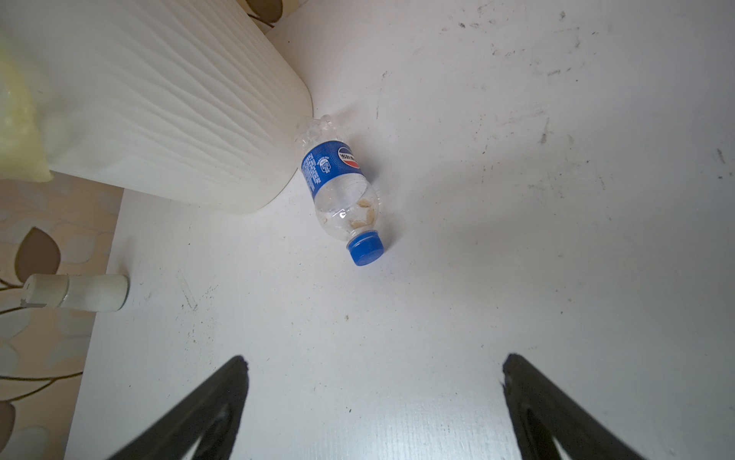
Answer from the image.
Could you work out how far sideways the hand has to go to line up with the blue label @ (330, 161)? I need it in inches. left by 1.7 inches
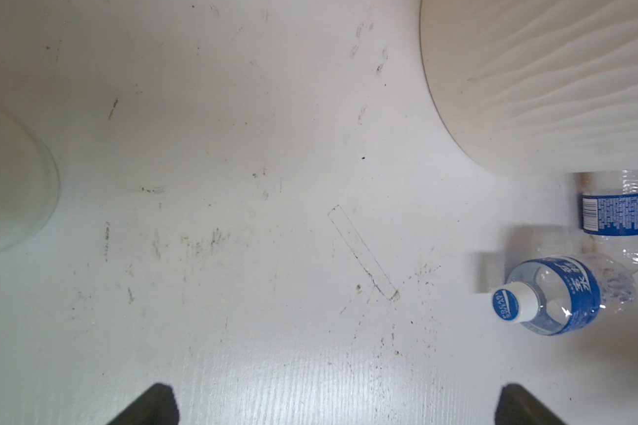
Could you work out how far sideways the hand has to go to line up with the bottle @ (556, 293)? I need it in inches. right by 7.3 inches
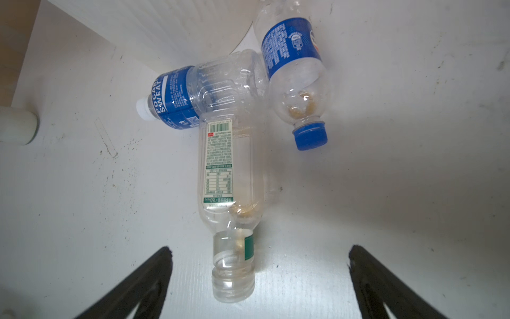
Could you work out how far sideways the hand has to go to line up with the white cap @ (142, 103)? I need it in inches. left by 5.8 inches
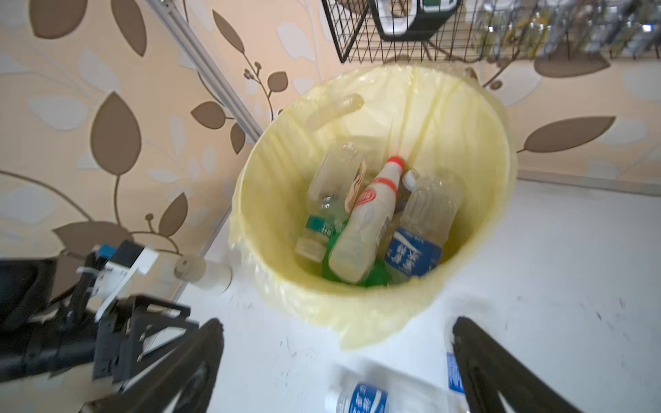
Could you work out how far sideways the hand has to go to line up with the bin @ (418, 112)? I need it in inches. right by 4.1 inches
